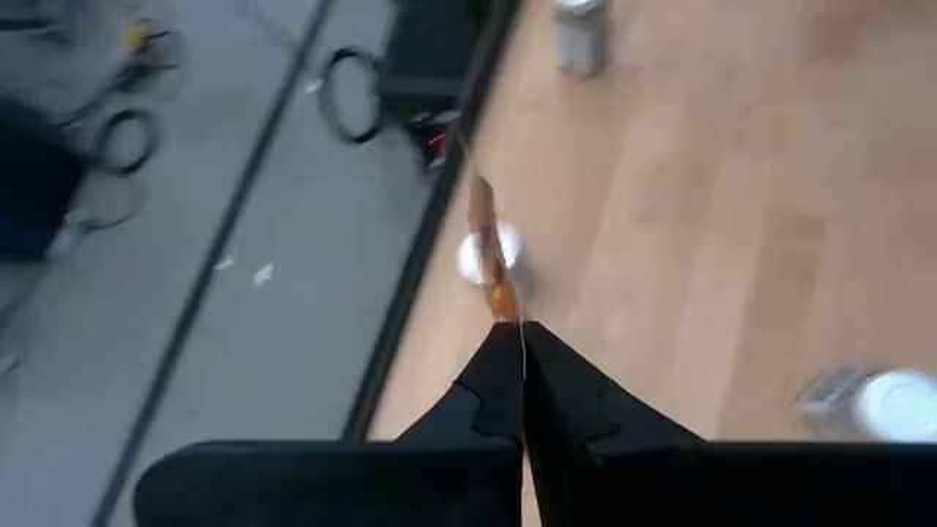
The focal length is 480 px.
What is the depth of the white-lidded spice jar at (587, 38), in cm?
47.1
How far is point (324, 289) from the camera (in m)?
1.502
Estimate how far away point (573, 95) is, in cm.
51.3
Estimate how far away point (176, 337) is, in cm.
160.5
